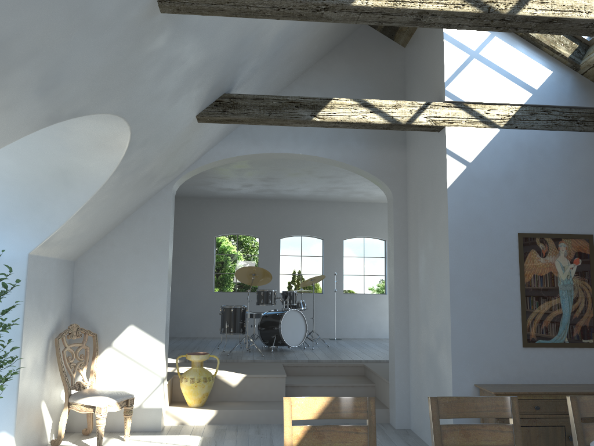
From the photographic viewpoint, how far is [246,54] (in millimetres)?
4392

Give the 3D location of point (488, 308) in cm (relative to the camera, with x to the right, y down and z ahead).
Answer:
(175, 78, 470)

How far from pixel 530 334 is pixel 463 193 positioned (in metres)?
1.42

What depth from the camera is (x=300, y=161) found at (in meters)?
7.80

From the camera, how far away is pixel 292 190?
10.1 metres

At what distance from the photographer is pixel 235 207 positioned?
11.1 metres

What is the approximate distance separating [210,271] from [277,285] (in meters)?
1.45

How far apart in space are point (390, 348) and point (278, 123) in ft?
9.72

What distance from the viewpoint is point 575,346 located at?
4718 mm

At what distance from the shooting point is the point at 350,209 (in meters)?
11.3

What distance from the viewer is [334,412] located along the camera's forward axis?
2.59 meters

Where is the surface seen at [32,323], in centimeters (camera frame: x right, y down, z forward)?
(-238, 91, 463)

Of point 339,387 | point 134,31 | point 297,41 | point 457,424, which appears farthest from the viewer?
point 339,387

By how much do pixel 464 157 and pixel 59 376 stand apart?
182 inches

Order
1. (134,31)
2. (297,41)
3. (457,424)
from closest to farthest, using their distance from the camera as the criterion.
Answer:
(457,424) < (134,31) < (297,41)

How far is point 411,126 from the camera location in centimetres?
494

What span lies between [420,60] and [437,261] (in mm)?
2268

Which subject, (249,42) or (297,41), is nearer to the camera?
(249,42)

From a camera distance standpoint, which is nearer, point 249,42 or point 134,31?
point 134,31

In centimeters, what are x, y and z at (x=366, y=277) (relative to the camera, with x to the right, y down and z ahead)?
(153, 120, 1125)

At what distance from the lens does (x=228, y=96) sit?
4.77 meters

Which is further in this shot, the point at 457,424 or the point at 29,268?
the point at 29,268

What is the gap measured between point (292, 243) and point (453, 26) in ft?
27.5
